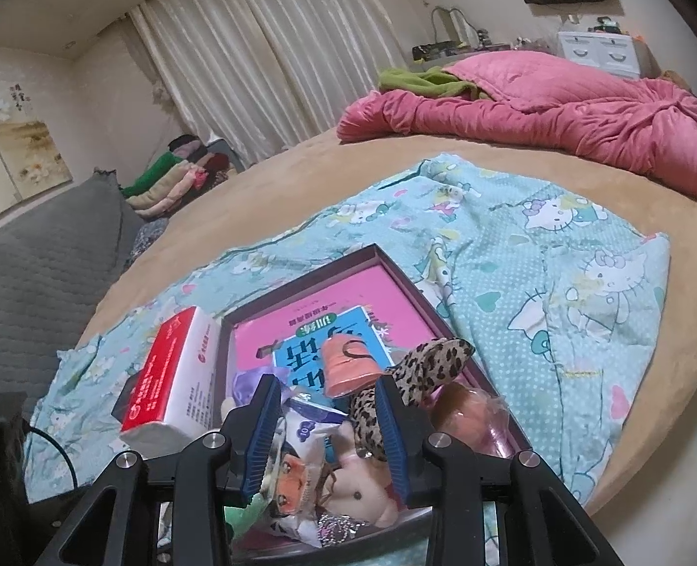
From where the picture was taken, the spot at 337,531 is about 5.3 in away.
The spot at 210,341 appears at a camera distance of 12.5 in.
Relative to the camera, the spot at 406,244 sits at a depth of 16.0 in.
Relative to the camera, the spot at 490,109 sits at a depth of 23.3 in.
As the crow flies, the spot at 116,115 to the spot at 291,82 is 66.2 in.
